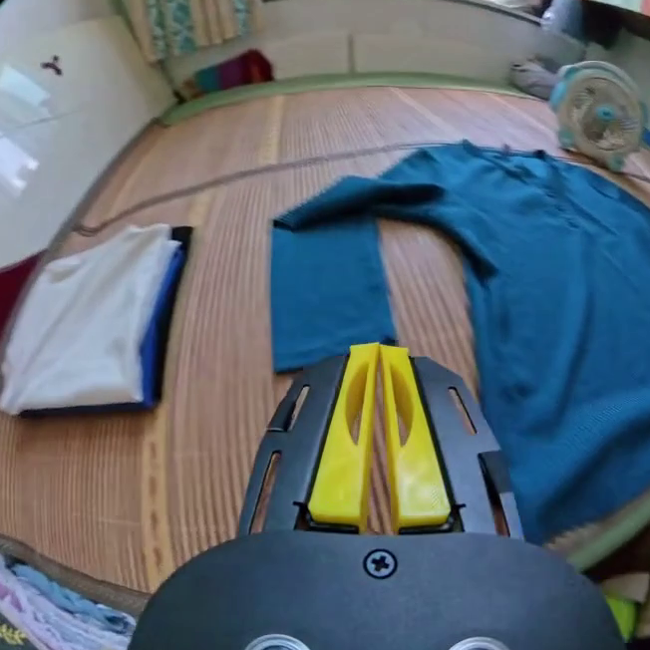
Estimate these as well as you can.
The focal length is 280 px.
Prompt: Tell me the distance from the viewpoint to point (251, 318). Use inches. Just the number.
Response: 12.2

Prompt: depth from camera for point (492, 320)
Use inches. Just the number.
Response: 10.0

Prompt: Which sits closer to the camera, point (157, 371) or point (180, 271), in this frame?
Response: point (157, 371)

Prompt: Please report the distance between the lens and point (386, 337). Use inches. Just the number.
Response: 10.5

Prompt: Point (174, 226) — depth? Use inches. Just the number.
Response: 17.6

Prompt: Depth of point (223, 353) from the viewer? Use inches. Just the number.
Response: 11.5

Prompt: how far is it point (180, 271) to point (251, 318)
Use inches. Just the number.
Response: 6.1

